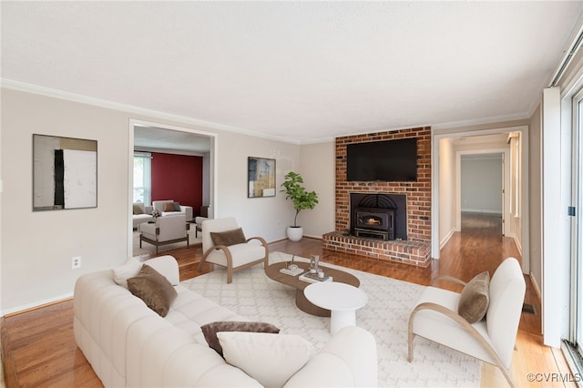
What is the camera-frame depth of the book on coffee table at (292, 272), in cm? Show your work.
Edge pixels: (279, 271), (304, 271)
Physical size across the line of sight ≈ 30.9 cm
Size in pixels = 304 - 279 = 25 px
Focal length ≈ 260 px
Distance from the camera = focal length × physical size / size in pixels = 260 × 30.9 / 25 = 321.4 cm
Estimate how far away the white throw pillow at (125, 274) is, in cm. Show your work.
Edge pixels: (136, 257), (117, 284)
Physical size across the line of sight ≈ 26.5 cm
Size in pixels = √((136 - 117)² + (284 - 257)²) = 33 px
Distance from the camera = focal length × physical size / size in pixels = 260 × 26.5 / 33 = 208.8 cm
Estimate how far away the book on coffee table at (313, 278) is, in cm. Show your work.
Edge pixels: (301, 274), (332, 281)
Physical size across the line of sight ≈ 36.9 cm
Size in pixels = √((332 - 301)² + (281 - 274)²) = 32 px
Distance from the camera = focal length × physical size / size in pixels = 260 × 36.9 / 32 = 299.8 cm
